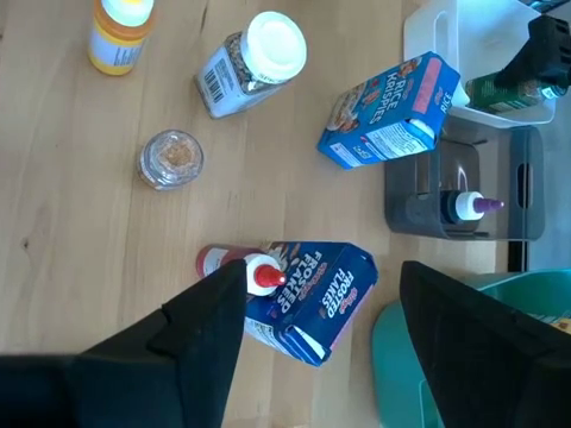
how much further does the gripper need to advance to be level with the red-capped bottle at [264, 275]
about 127 millimetres

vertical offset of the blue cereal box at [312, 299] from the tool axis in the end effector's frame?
down: 82 millimetres

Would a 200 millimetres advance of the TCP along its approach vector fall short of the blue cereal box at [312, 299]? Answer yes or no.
no

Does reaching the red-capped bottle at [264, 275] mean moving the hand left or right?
left

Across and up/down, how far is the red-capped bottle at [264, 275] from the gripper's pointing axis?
left: 29 millimetres; down: 72 millimetres

